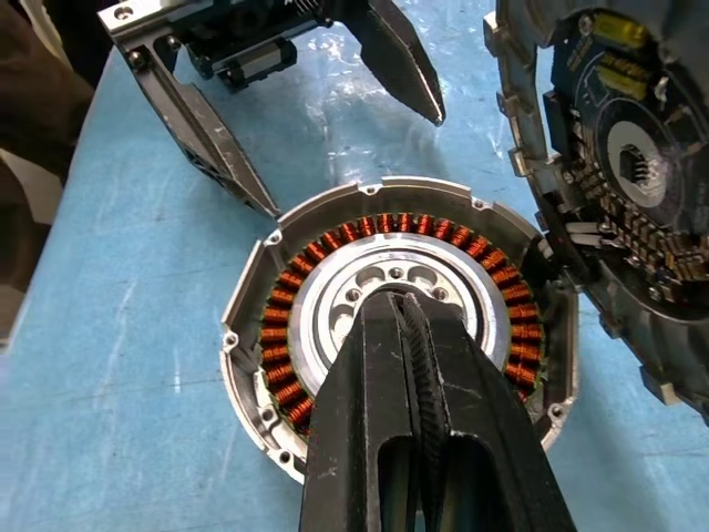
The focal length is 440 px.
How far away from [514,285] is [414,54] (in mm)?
97

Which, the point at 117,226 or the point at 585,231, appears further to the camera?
the point at 117,226

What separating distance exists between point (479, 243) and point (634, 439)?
0.236 feet

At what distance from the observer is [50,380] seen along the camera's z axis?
5.98 inches

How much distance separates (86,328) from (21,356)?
2.4 cm

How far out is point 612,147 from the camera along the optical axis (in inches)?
3.30

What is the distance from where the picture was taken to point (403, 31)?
0.556ft

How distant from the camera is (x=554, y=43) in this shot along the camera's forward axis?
0.282 feet

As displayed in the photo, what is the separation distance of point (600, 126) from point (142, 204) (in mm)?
174

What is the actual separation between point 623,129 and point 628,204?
0.052ft

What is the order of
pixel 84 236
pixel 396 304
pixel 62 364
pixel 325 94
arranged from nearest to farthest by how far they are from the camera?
1. pixel 396 304
2. pixel 62 364
3. pixel 84 236
4. pixel 325 94

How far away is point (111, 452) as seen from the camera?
13.7 centimetres

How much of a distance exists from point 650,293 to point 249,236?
0.441 feet

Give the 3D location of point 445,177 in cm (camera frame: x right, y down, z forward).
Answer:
(4.0, -3.9, 18.5)

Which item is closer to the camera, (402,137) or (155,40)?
(155,40)

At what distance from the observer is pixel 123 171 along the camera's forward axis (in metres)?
0.202

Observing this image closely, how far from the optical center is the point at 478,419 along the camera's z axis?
60 mm

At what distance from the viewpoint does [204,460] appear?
0.437ft

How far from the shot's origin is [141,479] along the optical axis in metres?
0.132

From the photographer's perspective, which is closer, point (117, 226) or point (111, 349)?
point (111, 349)

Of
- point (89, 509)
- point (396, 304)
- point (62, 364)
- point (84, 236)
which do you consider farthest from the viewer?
point (84, 236)

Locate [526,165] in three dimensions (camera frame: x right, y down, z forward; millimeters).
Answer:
(47, -28, 117)

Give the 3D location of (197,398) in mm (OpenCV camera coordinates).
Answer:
(-50, 41, 143)
